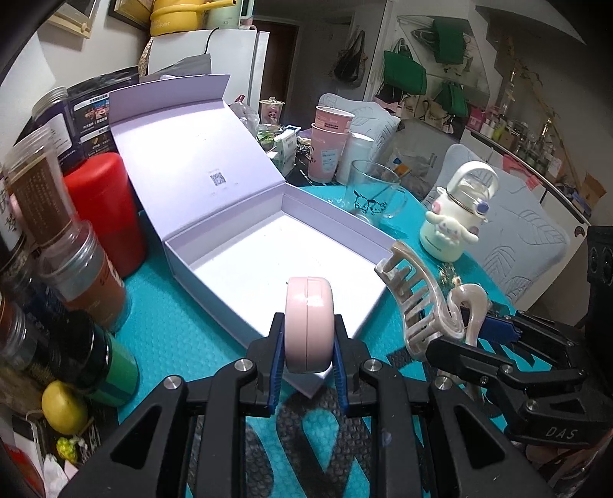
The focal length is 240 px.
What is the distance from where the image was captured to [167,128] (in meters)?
0.270

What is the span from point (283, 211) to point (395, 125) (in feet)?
1.474

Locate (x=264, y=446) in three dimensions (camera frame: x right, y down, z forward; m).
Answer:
(-0.035, 0.166, 0.157)

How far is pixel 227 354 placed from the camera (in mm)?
218

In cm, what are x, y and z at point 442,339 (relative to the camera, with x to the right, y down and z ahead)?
(7.4, 4.3, 10.5)

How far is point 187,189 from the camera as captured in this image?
26.8 centimetres

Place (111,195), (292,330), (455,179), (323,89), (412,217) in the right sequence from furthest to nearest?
(323,89) → (412,217) → (455,179) → (111,195) → (292,330)

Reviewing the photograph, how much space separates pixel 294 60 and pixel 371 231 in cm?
391.0

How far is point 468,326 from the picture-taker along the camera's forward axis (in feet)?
0.417

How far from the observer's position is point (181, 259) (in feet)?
0.719

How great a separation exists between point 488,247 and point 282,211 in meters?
0.513

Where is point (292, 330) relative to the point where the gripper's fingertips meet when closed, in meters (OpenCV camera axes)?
(-0.005, -0.006, -0.038)

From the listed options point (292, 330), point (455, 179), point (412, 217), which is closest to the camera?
point (292, 330)

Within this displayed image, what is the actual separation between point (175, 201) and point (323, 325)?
0.253 m

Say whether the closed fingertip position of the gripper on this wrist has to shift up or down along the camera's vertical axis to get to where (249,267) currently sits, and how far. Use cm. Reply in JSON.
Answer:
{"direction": "up", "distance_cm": 2.4}

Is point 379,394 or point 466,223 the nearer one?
point 379,394

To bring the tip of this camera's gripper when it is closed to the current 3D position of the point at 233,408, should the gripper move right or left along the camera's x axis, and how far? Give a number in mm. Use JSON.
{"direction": "left", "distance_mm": 21}

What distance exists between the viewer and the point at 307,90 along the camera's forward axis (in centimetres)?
265.0

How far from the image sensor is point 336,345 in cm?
9.4

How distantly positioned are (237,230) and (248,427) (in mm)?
263

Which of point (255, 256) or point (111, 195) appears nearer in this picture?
point (111, 195)

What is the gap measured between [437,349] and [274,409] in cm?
9.1

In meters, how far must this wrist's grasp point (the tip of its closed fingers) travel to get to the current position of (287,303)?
0.037

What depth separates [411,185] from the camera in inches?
74.21

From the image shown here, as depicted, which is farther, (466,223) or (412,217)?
(412,217)

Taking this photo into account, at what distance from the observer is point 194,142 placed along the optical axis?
0.956ft

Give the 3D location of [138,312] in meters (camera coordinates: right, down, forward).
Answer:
(-0.199, 0.063, 0.226)
